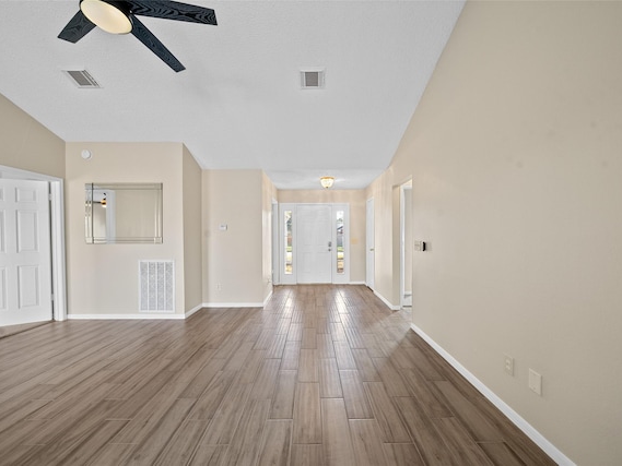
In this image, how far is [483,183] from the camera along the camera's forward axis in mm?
2432

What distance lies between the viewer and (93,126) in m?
4.15

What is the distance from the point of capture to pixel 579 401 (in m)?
1.58

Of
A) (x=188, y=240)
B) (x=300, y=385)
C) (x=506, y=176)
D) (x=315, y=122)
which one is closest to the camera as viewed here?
(x=506, y=176)

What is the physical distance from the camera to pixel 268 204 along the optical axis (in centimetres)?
613

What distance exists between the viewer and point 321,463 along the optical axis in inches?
66.1

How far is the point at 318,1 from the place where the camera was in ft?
8.26

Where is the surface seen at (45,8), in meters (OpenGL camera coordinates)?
(-2.30, 1.95, -2.59)

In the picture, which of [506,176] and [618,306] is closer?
[618,306]

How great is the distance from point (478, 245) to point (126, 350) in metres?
3.76

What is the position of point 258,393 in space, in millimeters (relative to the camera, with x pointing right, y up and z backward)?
(-425, -1299, -2425)

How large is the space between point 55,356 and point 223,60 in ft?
11.8

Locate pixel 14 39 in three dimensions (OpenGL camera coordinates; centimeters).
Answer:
(-287, 187, -289)

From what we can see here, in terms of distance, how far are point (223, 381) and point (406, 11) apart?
11.7 ft

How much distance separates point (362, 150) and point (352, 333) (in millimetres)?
2703

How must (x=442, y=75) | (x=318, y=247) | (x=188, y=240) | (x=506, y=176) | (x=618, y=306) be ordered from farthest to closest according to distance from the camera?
(x=318, y=247) > (x=188, y=240) > (x=442, y=75) > (x=506, y=176) > (x=618, y=306)

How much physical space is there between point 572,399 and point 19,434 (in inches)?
132

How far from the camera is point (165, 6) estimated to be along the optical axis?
1.88 metres

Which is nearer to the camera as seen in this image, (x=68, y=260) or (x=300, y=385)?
(x=300, y=385)

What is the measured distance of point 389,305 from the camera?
17.0 feet

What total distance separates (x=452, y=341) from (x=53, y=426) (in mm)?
3281

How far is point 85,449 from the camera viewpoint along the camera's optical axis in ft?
5.93

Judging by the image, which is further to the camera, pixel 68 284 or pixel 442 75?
pixel 68 284
